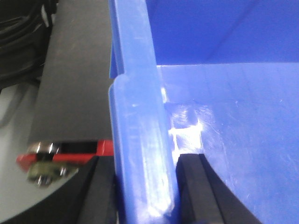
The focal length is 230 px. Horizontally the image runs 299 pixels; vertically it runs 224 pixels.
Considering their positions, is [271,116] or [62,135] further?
[62,135]

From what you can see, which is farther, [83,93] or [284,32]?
[83,93]

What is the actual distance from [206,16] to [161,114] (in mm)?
177

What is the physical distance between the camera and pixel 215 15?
23.7 cm

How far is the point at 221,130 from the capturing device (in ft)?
0.978

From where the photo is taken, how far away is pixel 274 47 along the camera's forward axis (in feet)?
0.997

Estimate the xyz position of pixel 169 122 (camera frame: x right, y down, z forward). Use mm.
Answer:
(33, 25, 292)

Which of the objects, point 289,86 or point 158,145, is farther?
point 289,86

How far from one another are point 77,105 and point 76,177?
1.500 feet

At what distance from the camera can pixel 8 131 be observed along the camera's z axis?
4.371 feet

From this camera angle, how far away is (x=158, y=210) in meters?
0.079

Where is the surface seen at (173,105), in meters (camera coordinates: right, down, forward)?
(0.039, 0.004, 0.302)

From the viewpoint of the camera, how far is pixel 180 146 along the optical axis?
284mm

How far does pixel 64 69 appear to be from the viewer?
0.580m

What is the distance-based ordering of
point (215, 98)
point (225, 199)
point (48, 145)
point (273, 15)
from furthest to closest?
point (48, 145) → point (215, 98) → point (273, 15) → point (225, 199)

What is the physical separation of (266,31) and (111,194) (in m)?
0.265

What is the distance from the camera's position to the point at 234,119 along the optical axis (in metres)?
0.306

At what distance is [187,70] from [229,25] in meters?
0.083

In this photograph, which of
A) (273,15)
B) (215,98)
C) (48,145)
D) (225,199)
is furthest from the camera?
(48,145)

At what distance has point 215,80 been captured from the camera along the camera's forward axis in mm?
321

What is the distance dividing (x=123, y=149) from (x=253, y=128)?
264mm

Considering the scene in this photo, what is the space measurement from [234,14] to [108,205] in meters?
0.234

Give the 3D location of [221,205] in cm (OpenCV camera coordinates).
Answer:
(2.4, 3.1, 7.1)
